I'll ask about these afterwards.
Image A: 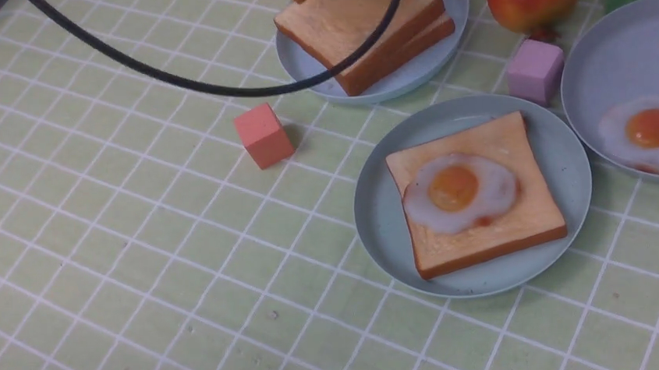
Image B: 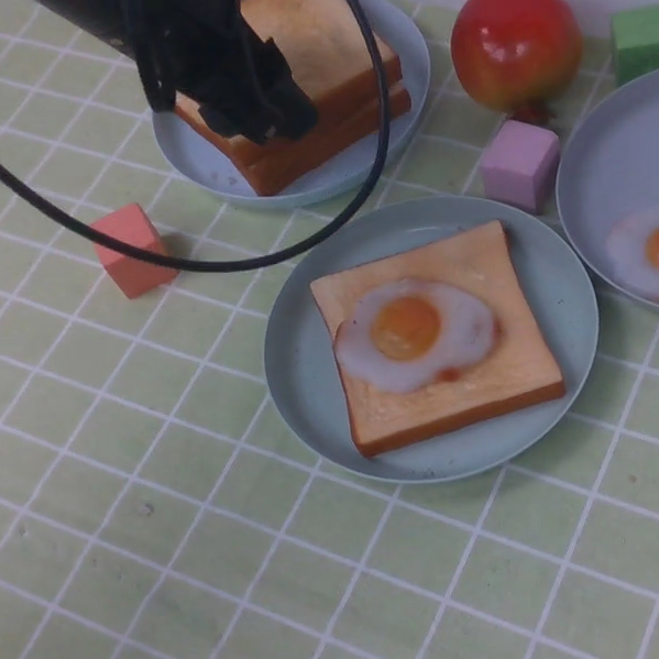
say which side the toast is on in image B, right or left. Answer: Right
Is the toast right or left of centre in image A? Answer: Right
